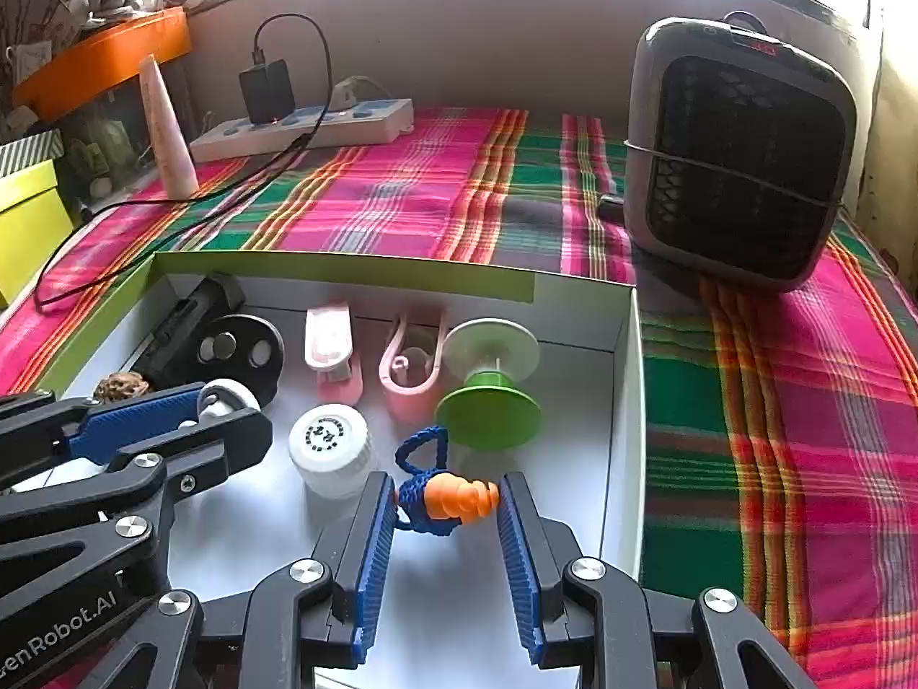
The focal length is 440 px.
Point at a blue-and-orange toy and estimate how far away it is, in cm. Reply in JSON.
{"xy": [438, 501], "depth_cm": 11.0}
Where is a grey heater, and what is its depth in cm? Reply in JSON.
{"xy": [742, 126], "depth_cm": 13.9}
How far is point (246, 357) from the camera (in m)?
0.16
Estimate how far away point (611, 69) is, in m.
0.39
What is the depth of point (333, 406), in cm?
14.2
